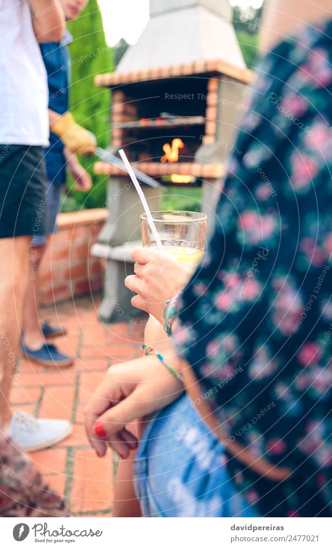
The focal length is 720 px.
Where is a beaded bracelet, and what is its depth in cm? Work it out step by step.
Position in the image: (170, 313)
Edges: (167, 334), (181, 290)
Size in the image = sqrt((181 - 167)**2 + (334 - 290)**2) = 46 px
Real size ~ 5.3 cm
Distance from the camera = focal length * real size / size in the image = 720 * 5.3 / 46 = 83.0 cm
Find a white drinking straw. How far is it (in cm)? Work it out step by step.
Position in the image: (142, 198)
Edges: (121, 149), (162, 251)
Size in the image = sqrt((162 - 121)**2 + (251 - 149)**2) = 110 px
Real size ~ 13.8 cm
Distance from the camera = focal length * real size / size in the image = 720 * 13.8 / 110 = 90.3 cm
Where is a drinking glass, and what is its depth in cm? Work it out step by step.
Position in the image: (177, 234)
Edges: (140, 219), (204, 244)
Size in the image = sqrt((204 - 140)**2 + (244 - 219)**2) = 69 px
Real size ~ 8.8 cm
Distance from the camera = focal length * real size / size in the image = 720 * 8.8 / 69 = 91.8 cm
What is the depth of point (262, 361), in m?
0.694
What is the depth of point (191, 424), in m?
0.823
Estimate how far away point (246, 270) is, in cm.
69.0
